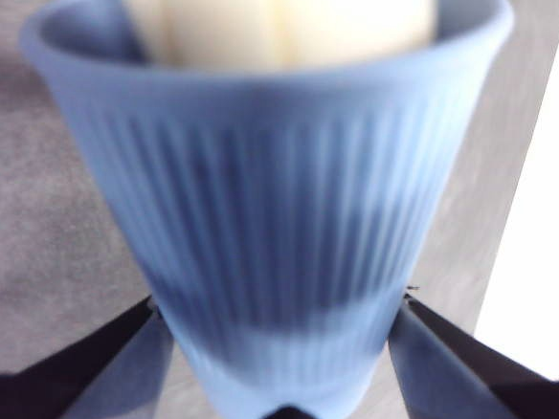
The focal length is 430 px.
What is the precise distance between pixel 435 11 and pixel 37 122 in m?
0.128

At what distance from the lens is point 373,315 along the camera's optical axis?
9.1cm

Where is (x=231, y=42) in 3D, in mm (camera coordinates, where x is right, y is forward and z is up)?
(-12, 112, 43)

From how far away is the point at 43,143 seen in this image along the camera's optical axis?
0.150 metres

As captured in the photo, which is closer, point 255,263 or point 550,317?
point 255,263

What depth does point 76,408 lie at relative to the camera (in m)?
0.075

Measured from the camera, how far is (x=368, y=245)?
2.85 inches

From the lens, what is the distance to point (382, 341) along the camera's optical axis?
111 millimetres

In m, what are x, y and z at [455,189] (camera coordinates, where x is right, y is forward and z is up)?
(0.192, 0.472, 0.021)

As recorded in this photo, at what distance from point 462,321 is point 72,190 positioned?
657 millimetres

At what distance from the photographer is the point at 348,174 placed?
0.060 m

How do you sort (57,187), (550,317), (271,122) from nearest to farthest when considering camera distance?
(271,122)
(57,187)
(550,317)

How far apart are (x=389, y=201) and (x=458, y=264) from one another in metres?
0.554

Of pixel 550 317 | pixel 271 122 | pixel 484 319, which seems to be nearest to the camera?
pixel 271 122

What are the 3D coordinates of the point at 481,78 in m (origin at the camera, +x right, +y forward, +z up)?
(0.032, 0.068, 0.020)

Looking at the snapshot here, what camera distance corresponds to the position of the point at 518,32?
17.84 inches

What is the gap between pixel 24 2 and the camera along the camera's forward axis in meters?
0.133

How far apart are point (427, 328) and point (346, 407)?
35 mm

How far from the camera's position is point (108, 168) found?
0.217 feet

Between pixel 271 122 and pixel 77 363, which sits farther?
pixel 77 363

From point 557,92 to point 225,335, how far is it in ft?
2.110

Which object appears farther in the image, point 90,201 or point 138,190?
point 90,201

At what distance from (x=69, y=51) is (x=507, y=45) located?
473mm
